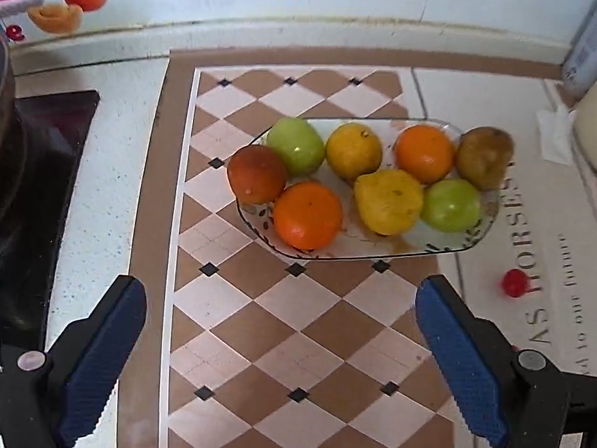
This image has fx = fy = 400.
(1) Of the yellow pear located at [387, 201] or the dark red fruit located at [257, 174], which one would someone be wrong to call the one on the right in this photo?
A. the yellow pear B. the dark red fruit
Solution: B.
(2) Suppose a calibration error shifted a marker from the brown pear located at [484, 157] to the dark red fruit located at [257, 174]. In which direction is the shift, right or left?
A. left B. right
Solution: A.
(3) Suppose another picture is butted against this photo's left edge. Is the brown pear located at [484, 157] nearer that shared border than the opposite edge?
A. no B. yes
Solution: A.
(4) From the camera's own point of view, is the patterned oblong plate located at [412, 248] toward its left or right?
A. left B. right
Solution: B.
